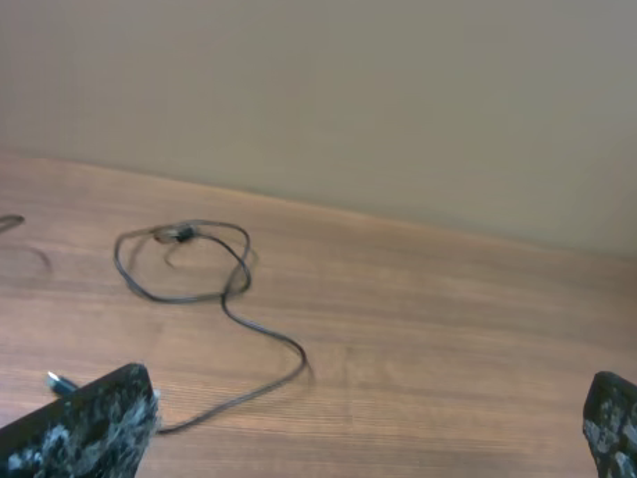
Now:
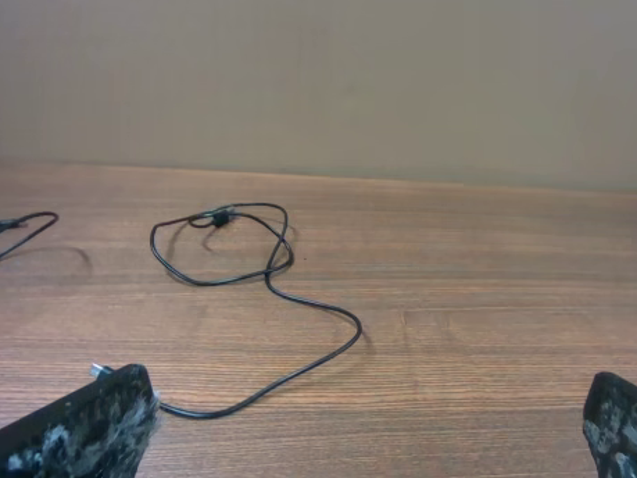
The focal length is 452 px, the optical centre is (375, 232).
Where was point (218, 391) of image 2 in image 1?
[167, 409]
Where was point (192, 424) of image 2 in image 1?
hidden
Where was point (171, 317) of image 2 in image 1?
[128, 332]
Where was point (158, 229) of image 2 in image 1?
[123, 241]
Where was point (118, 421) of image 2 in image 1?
on the gripper
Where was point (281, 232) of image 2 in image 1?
[241, 255]
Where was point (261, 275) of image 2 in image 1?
[218, 297]
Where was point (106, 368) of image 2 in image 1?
[60, 378]
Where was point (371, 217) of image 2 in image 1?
[328, 248]
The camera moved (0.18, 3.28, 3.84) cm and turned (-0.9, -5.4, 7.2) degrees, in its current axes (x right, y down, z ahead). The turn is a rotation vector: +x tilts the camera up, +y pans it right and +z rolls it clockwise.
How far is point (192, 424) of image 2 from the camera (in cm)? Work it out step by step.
Match in image 1: hidden, so can't triangulate
Estimated depth ≈ 27.5 cm
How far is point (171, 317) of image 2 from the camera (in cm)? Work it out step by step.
Match in image 1: (128, 332)
Lens distortion: small
Without the rotation = (128, 332) rotated by (0.9, 5.4, -7.2) degrees = (195, 347)
Parallax in y = 347 - 317 = 30 px
Pixels from centre = 347 - 232 = 115 px
Depth = (focal length * move down - pixels from centre * move ahead) / parallax = (452 * 3.28 - 115 * 3.84) / 30 = (1482.56 - 441.6) / 30 = 1040.96 / 30 = 34.7 cm
